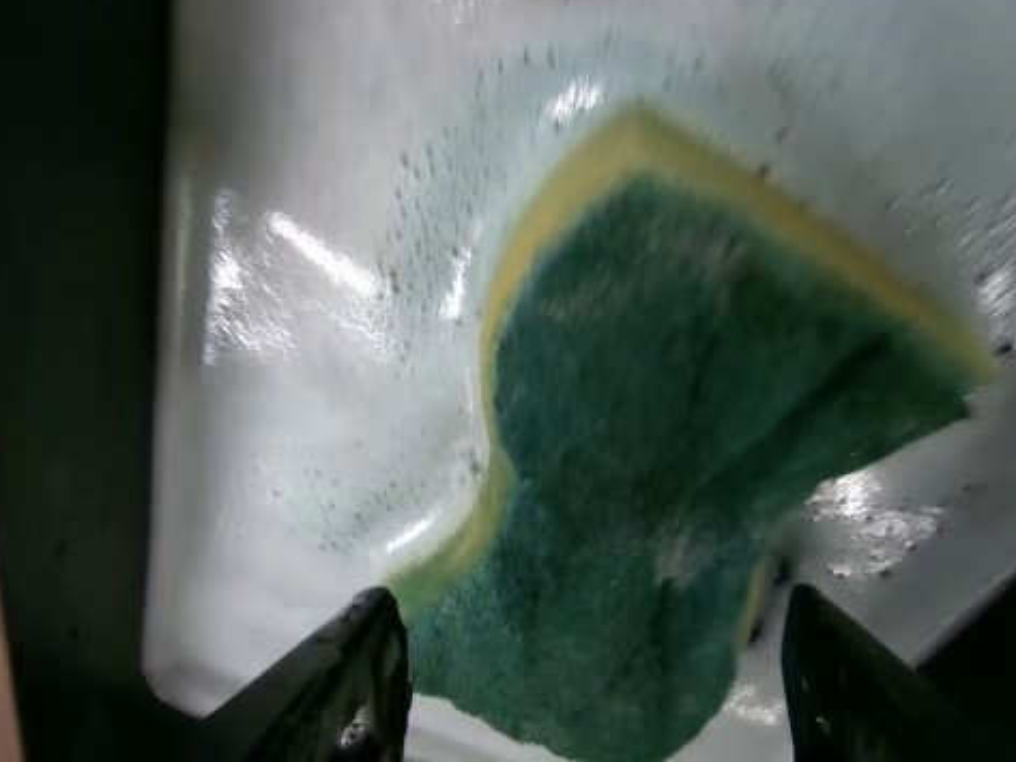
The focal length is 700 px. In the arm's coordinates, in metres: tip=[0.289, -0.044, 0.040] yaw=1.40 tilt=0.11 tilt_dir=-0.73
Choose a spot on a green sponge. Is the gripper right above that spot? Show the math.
Green sponge: at (701, 419)
Spot straight below the gripper: (595, 532)
Error right in the image ≈ 0.016 m
Error up in the image ≈ 0.021 m
Image right, in the arm's axes = (cos(yaw), sin(yaw)) = (cos(1.40), sin(1.40)) = (0.170, 0.985)
Image up, in the arm's axes = (-sin(yaw), cos(yaw)) = (-0.985, 0.170)
Move = error right · image right + error up · image up = 0.016 · (0.170, 0.985) + 0.021 · (-0.985, 0.170) = (-0.018, 0.019) m
New position = tip + move = (0.289, -0.044) + (-0.018, 0.019) = (0.271, -0.025) m
Length of the move = √((-0.018)² + 0.019²) = 0.026 m
Lined up (within 0.02 m)? 0.026 ≥ 0.02, so no
